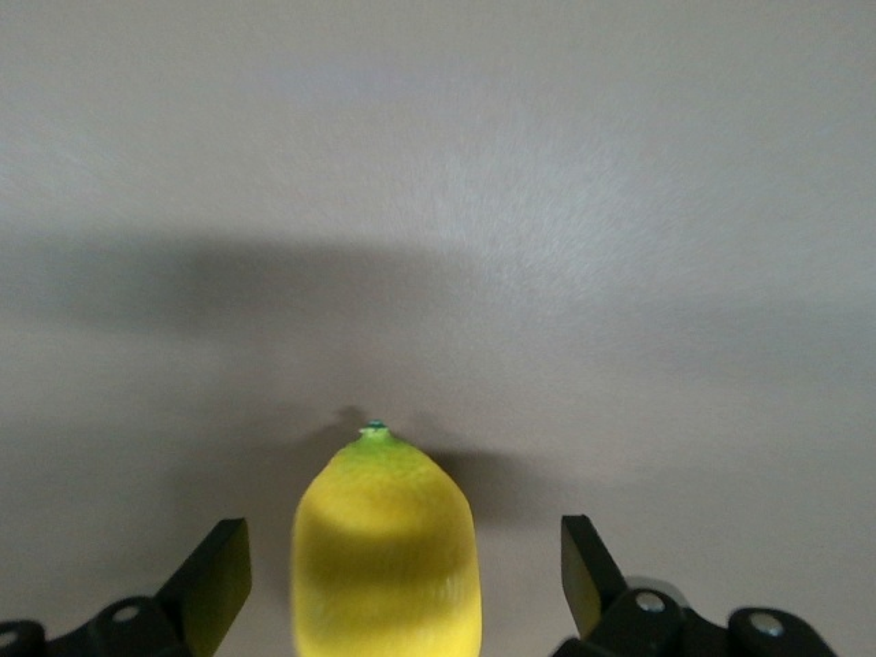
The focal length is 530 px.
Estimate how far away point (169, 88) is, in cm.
17.0
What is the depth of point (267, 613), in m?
0.199
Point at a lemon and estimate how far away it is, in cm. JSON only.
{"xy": [385, 553], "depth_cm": 14.0}
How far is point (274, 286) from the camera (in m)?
0.181
